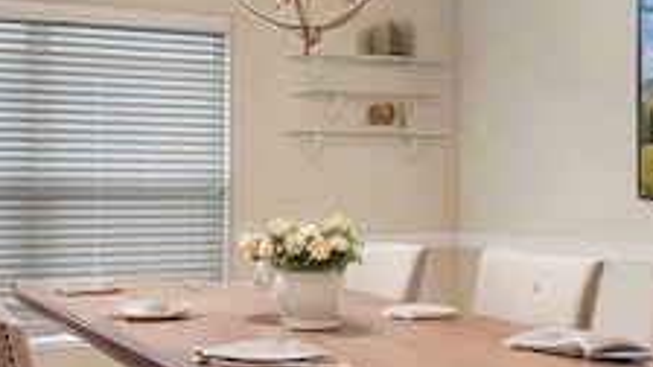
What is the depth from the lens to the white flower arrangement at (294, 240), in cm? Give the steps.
Edge pixels: (239, 246), (362, 242)
Real span parallel to the image plane ≈ 31.3 cm
Apparent span = sqrt((362 - 239)^2 + (246 - 242)^2) = 123 px
Focal length ≈ 1020 px
Depth = focal length * real span / apparent span = 1020 * 31.3 / 123 = 259.6 cm
